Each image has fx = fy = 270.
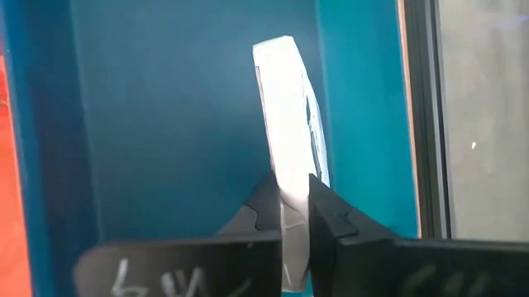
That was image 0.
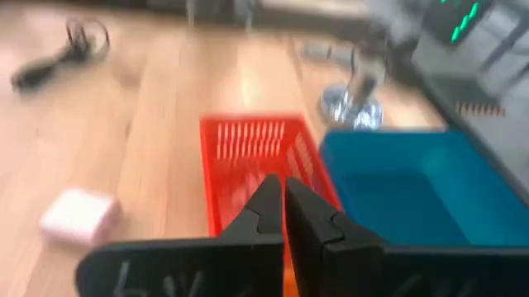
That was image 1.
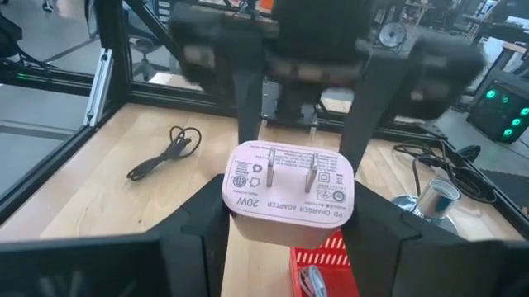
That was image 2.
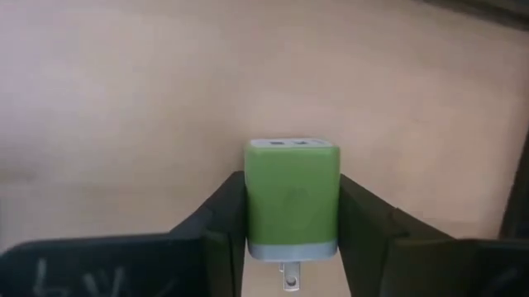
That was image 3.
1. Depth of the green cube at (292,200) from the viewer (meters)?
0.091 meters
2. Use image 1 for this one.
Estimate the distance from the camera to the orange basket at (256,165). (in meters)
0.312 meters
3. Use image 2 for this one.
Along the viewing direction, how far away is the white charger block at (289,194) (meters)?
0.084 meters
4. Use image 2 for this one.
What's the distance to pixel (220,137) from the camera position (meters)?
0.516 meters
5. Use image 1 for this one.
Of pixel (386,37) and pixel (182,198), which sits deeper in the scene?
pixel (386,37)
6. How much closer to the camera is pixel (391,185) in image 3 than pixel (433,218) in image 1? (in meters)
0.186 meters
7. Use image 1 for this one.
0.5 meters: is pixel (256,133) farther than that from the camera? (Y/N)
N
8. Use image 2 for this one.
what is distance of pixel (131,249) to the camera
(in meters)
0.034 meters
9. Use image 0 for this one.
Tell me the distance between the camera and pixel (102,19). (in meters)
0.157 meters
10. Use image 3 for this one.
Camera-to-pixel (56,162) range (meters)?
0.098 meters
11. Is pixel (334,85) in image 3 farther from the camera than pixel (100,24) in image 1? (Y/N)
N
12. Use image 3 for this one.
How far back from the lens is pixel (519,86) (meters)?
0.135 meters
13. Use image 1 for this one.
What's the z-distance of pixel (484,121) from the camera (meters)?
2.084 meters
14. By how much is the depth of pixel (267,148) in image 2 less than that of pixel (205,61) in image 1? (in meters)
0.342 meters
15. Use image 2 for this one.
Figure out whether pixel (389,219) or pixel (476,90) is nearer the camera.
pixel (389,219)
